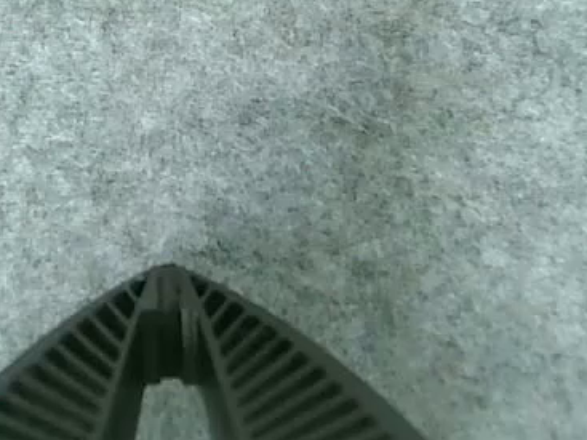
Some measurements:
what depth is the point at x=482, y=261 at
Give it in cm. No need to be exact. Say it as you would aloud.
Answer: seventeen centimetres
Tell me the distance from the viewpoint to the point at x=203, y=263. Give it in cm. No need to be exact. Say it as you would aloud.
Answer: sixteen centimetres
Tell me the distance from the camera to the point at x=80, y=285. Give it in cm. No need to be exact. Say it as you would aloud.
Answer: fifteen centimetres
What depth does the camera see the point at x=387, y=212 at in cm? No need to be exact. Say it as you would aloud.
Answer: seventeen centimetres
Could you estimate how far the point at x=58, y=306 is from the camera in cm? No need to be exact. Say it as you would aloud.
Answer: fifteen centimetres
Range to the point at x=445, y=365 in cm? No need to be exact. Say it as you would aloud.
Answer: sixteen centimetres
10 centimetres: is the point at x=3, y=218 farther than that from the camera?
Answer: yes
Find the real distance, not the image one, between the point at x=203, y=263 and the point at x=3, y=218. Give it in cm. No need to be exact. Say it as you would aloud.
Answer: five centimetres
